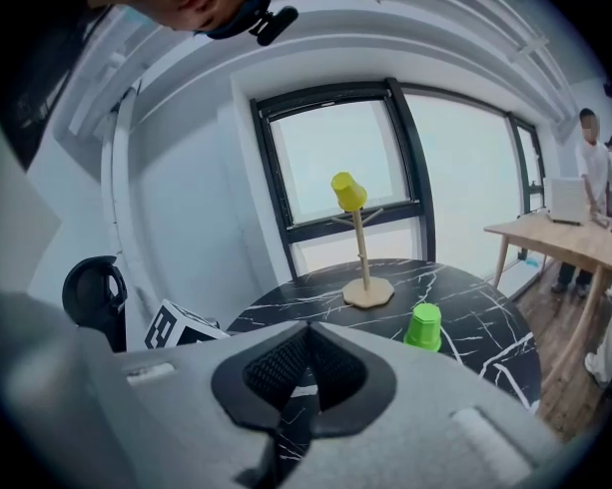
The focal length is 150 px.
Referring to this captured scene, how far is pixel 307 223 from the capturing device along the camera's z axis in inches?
35.68

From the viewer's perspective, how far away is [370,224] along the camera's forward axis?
2.829 feet

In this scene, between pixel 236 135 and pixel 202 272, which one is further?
pixel 202 272

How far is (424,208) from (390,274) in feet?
1.995

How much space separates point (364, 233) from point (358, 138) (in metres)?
0.624

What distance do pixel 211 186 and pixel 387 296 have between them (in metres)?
0.799

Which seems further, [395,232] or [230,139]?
[395,232]

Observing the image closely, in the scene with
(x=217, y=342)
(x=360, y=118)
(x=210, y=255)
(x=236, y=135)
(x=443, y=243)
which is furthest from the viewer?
(x=443, y=243)

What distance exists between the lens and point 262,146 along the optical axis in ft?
2.528

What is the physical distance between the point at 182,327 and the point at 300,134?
1078mm

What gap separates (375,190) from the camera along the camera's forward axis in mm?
894

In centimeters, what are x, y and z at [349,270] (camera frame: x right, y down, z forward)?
(19.0, 11.5, 63.0)

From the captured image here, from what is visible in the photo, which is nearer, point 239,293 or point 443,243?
point 239,293

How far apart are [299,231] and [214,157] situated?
1.933 ft

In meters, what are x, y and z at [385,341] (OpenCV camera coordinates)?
(0.045, 0.055, 0.070)

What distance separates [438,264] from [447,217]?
0.716 metres

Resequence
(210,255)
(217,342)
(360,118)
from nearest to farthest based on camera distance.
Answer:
(217,342) → (210,255) → (360,118)

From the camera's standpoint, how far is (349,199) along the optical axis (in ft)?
1.041

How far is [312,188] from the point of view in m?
0.921

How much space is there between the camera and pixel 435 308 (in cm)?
19.8

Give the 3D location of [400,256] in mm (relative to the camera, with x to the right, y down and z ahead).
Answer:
(667, 87, 948)

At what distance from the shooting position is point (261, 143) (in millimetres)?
766

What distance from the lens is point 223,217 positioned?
24.10 inches
